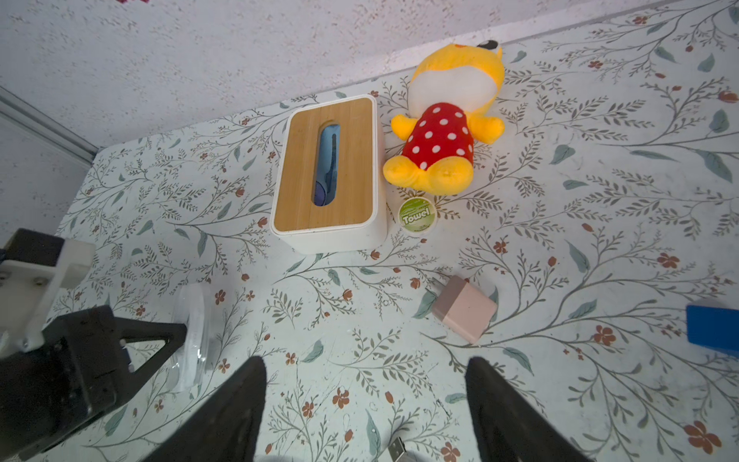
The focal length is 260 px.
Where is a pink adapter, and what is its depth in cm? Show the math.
Pixel: (466, 308)
Edge pixels: (450, 328), (478, 289)
Size in the image = sqrt((478 - 450)^2 + (328 - 289)^2) = 48 px
True size ≈ 4.4 cm
Distance from the camera = focal length * true size / size in the image = 260 * 4.4 / 48 = 23.8 cm
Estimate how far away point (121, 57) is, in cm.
43.5
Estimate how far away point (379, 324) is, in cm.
27.7
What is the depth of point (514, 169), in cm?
31.1
